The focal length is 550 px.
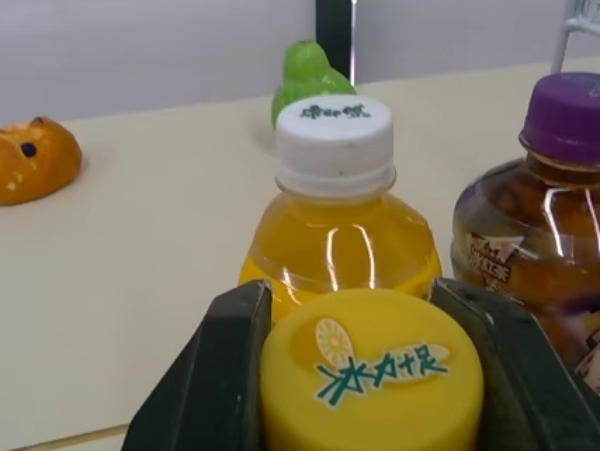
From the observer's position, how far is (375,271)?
13.1cm

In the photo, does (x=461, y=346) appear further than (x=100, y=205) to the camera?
No

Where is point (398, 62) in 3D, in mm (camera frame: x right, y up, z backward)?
(131, 216, -743)

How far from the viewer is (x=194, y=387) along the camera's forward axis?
0.211ft

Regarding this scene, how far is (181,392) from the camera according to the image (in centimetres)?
6.5

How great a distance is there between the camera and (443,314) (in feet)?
0.27

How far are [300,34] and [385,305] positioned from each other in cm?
67.5

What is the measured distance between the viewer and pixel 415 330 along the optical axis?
0.263 feet

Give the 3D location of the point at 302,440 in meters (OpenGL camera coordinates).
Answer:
(0.000, -0.026, -0.066)

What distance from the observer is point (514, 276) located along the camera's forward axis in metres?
0.15

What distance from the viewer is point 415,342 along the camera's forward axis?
78 millimetres

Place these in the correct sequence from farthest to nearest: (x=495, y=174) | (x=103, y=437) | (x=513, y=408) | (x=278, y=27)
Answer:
(x=278, y=27)
(x=103, y=437)
(x=495, y=174)
(x=513, y=408)

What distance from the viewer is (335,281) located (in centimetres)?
12.6

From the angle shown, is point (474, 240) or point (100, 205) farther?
point (100, 205)

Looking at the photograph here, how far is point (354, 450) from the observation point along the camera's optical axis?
0.06 metres

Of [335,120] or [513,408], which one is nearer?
[513,408]

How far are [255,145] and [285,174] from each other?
14.36 inches

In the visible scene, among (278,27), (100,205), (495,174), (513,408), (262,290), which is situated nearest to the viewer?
(513,408)

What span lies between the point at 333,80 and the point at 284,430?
1.325ft

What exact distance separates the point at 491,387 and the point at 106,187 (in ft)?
1.32

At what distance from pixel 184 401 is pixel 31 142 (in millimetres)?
401

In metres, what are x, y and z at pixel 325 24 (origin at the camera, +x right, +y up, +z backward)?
(0.031, 0.249, -0.697)

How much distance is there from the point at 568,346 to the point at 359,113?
94 millimetres
